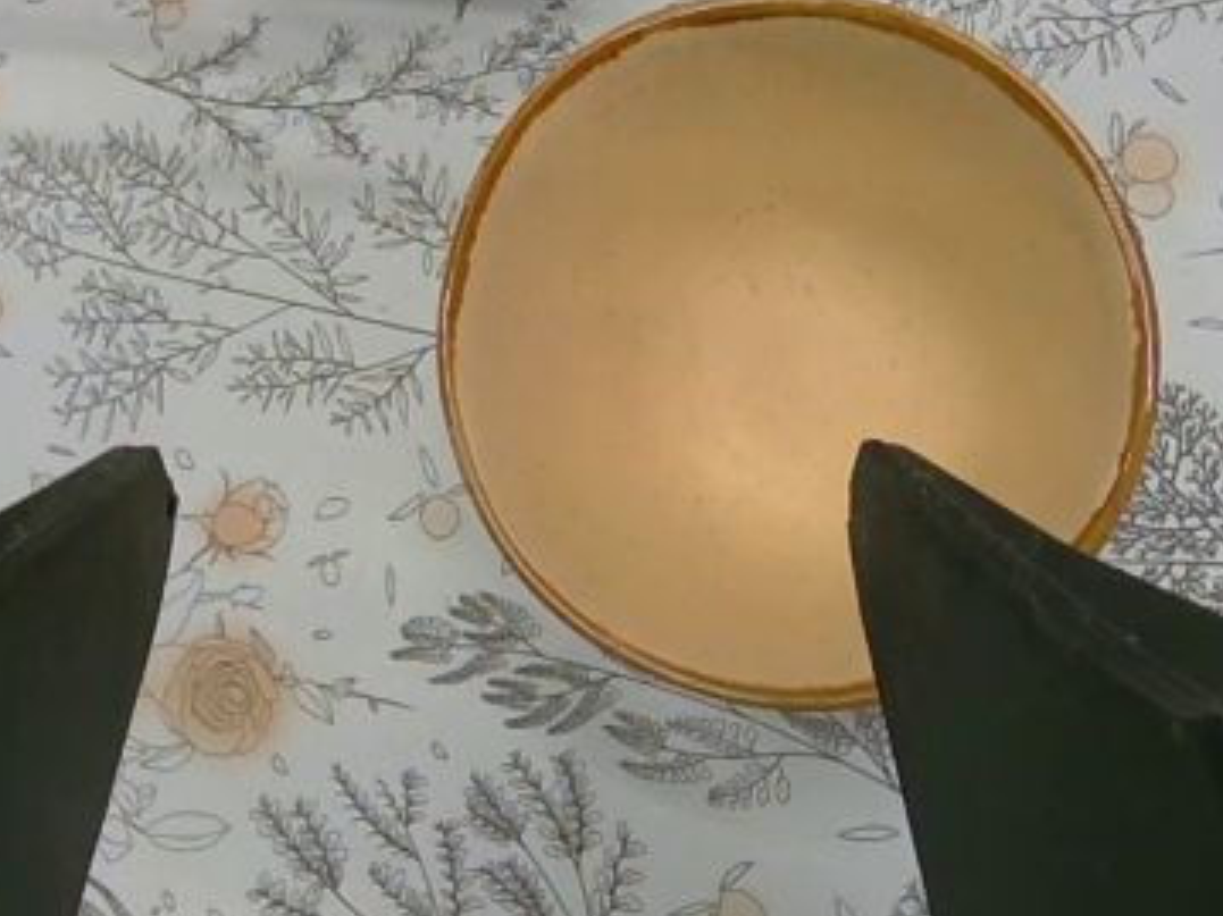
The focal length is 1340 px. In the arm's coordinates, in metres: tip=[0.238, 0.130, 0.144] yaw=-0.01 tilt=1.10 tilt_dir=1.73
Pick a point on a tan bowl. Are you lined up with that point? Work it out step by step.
Tan bowl: pixel (792, 342)
Going straight down, the gripper lands at: (671, 513)
Error right in the image ~ 0.019 m
Error up in the image ~ 0.033 m
Image right, in the arm's axes = (cos(yaw), sin(yaw)) = (cos(-0.01), sin(-0.01)) = (1.000, -0.010)
Image up, in the arm's axes = (-sin(yaw), cos(yaw)) = (0.010, 1.000)
Move = error right * image right + error up * image up = 0.019 * (1.000, -0.010) + 0.033 * (0.010, 1.000) = (0.019, 0.033) m
New position = tip + move = (0.238, 0.130) + (0.019, 0.033) = (0.257, 0.163) m
Length of the move = sqrt(0.019**2 + 0.033**2) = 0.038 m
Lined up (within 0.02 m)? 0.038 >= 0.02, so no
